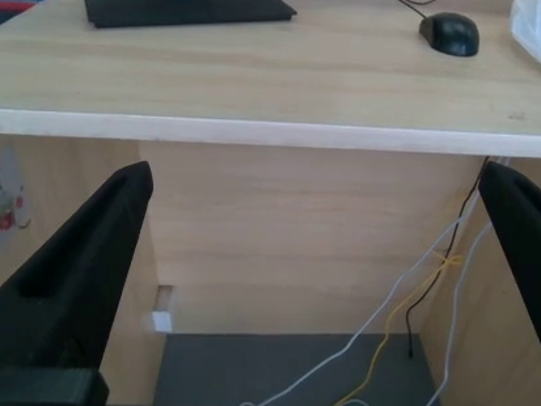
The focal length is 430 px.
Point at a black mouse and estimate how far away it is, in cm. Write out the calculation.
Position in the image: (449, 33)
Edges: (421, 34), (478, 34)
Span in the image = 478 - 421 = 57 px
True span ≈ 6.1 cm
Distance = focal length × true span / span in the image = 430 × 6.1 / 57 = 46.0 cm
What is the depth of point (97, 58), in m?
0.36
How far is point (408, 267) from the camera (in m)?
1.09
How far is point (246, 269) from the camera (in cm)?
108.0
